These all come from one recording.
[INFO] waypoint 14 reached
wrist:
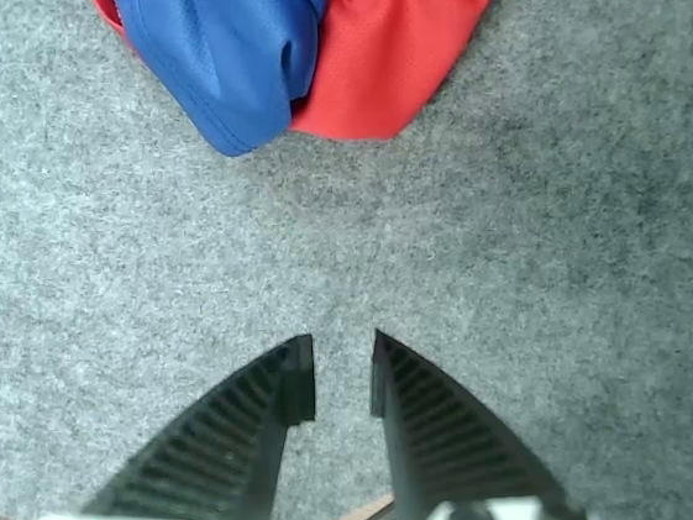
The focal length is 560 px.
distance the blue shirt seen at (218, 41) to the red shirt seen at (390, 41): 0.05 m.
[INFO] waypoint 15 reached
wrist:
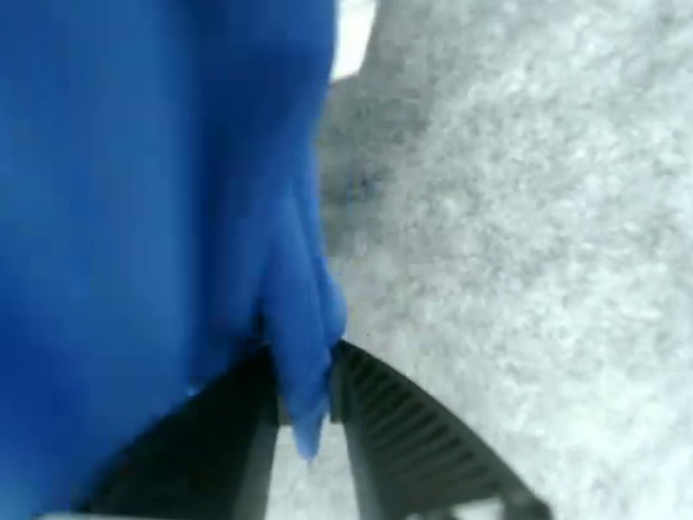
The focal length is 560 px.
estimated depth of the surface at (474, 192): 0.14 m.
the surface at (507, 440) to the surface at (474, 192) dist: 0.08 m.
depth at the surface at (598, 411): 0.16 m.
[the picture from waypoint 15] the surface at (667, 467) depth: 0.17 m.
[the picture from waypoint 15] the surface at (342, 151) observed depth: 0.13 m.
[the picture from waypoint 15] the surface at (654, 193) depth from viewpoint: 0.14 m.
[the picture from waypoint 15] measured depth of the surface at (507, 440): 0.16 m.
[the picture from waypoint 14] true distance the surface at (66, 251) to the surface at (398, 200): 0.14 m.
